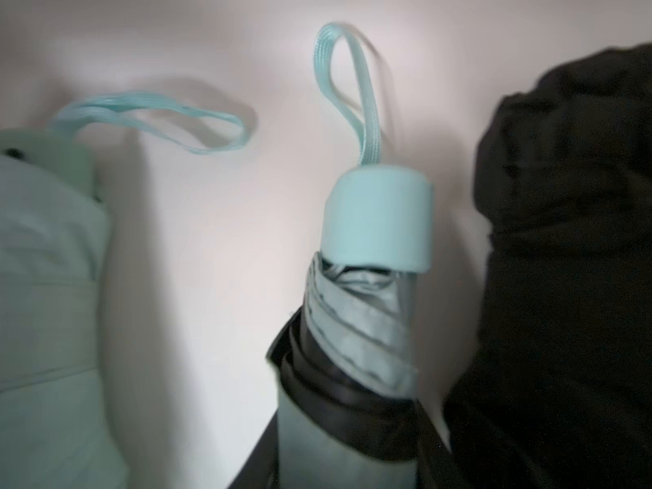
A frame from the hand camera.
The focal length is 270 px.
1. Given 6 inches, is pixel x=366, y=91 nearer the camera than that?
yes
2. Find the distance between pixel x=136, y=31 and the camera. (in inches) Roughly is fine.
5 inches
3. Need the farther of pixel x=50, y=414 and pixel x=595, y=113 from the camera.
pixel x=50, y=414
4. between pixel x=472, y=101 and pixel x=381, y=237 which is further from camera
pixel x=472, y=101
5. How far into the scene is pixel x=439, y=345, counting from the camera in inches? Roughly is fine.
4 inches
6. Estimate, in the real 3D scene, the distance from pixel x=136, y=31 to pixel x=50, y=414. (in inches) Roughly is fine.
6 inches
